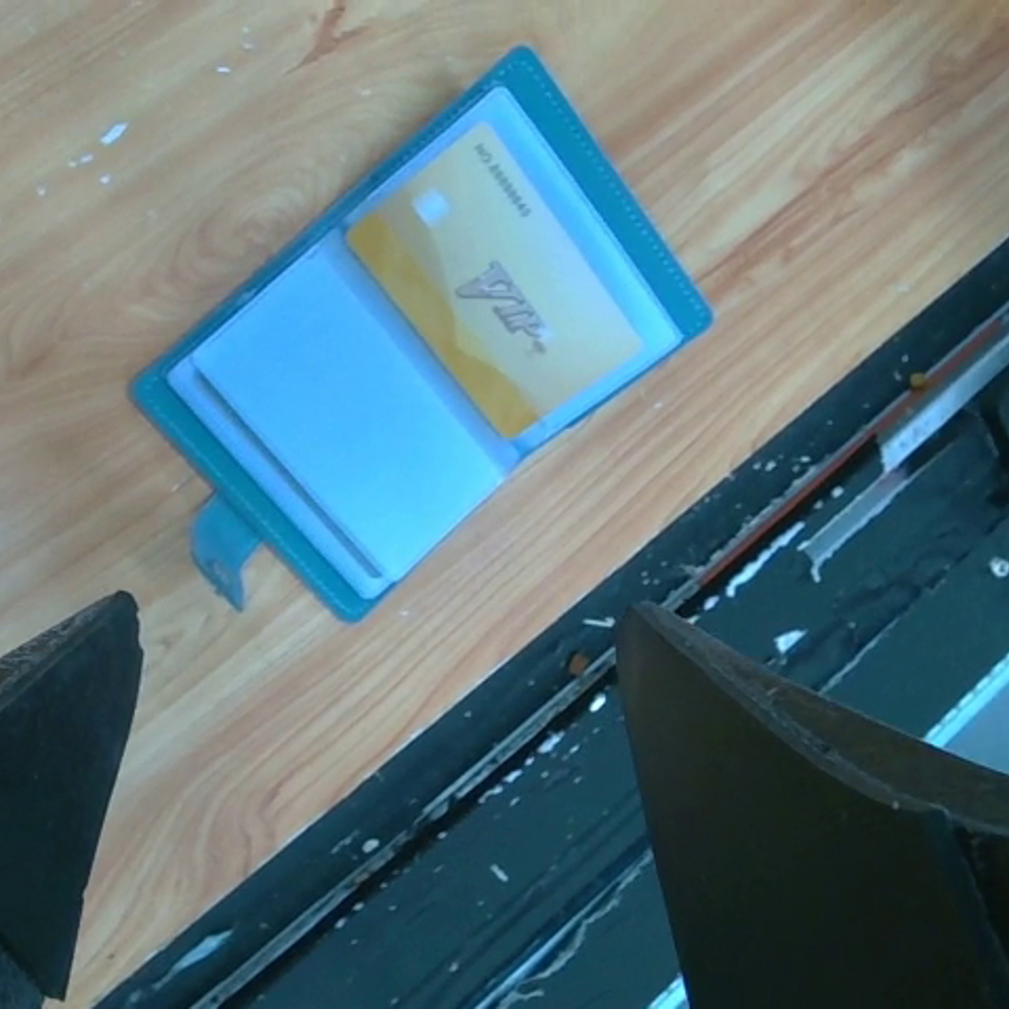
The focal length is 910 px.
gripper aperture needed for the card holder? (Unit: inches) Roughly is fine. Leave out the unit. 4
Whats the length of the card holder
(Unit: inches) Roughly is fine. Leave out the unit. 7
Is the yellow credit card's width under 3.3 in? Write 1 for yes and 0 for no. 1
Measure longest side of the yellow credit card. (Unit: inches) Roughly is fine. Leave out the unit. 3
